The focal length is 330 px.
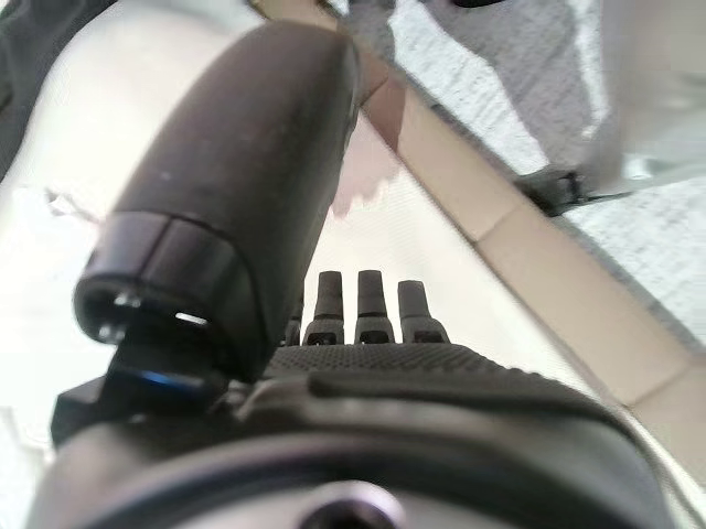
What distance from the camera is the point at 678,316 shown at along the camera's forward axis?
18.75 inches

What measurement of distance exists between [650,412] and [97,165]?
2.126 ft

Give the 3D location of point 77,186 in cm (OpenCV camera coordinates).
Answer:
(-30.3, -9.2, 40.9)

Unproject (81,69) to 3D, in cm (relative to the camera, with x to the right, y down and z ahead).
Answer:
(-30.6, -24.0, 41.5)

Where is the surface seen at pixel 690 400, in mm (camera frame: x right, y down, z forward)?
(344, 132, 308)

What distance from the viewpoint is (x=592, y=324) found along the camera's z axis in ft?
1.084

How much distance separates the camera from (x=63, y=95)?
16.40 inches

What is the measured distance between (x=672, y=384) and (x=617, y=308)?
85 mm

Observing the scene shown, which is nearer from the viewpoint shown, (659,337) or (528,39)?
(659,337)

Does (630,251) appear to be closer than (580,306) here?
No

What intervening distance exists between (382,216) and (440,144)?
10.8 cm

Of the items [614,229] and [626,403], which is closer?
[626,403]

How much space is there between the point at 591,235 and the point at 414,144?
33.5 cm

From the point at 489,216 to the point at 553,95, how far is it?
1.020 ft

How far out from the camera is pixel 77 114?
413mm

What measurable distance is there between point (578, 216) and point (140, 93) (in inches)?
24.93

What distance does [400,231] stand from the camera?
36.9 cm

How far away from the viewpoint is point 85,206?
0.403 meters

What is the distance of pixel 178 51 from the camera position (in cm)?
42.2

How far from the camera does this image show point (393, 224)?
372mm

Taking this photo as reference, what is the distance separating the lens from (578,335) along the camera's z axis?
0.333m
